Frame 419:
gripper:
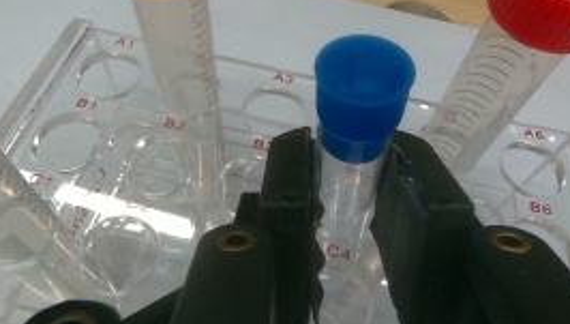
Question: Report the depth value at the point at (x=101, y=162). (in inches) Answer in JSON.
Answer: {"answer_in": 4.6}

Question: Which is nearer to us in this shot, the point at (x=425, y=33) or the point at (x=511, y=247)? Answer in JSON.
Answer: {"answer": "point at (x=511, y=247)"}

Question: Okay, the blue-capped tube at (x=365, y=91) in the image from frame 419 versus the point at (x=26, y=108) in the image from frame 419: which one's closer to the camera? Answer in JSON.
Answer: {"answer": "blue-capped tube at (x=365, y=91) in the image from frame 419"}

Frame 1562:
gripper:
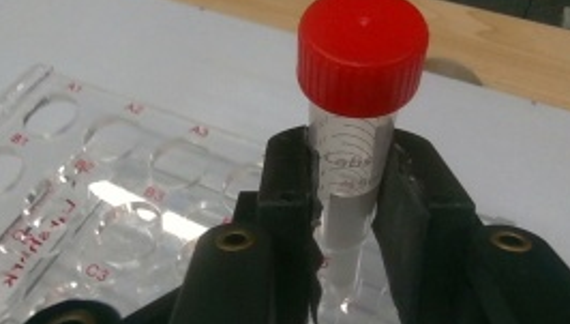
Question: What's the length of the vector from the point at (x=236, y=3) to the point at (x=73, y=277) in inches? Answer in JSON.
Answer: {"answer_in": 10.1}

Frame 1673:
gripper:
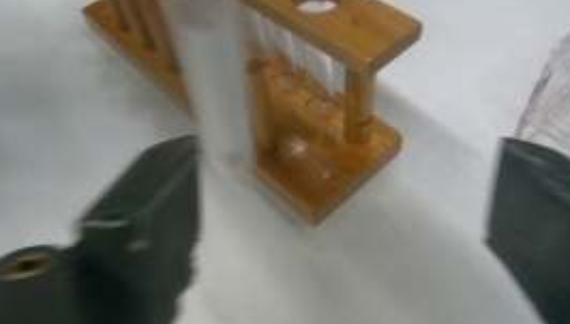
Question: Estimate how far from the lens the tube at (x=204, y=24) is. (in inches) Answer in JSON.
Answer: {"answer_in": 4.1}

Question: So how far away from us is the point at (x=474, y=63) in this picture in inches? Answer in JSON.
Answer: {"answer_in": 11.6}

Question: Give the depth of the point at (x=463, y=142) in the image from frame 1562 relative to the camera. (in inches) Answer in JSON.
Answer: {"answer_in": 8.7}

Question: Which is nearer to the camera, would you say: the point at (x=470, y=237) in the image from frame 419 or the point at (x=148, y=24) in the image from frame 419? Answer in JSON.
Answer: {"answer": "point at (x=470, y=237) in the image from frame 419"}

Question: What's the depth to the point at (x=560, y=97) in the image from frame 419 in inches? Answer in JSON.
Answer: {"answer_in": 9.3}

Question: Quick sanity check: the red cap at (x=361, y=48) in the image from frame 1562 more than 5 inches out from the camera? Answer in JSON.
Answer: {"answer": false}

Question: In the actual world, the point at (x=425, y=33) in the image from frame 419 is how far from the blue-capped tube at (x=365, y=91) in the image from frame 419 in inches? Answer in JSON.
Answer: {"answer_in": 8.1}

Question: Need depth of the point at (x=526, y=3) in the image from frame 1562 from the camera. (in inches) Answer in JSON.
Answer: {"answer_in": 49.8}

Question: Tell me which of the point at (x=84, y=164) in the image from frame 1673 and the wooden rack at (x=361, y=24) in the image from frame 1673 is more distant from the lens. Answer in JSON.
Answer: {"answer": "point at (x=84, y=164) in the image from frame 1673"}

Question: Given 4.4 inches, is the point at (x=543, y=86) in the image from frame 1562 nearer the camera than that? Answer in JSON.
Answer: {"answer": false}

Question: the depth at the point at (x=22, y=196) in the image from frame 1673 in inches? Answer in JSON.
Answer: {"answer_in": 10.1}

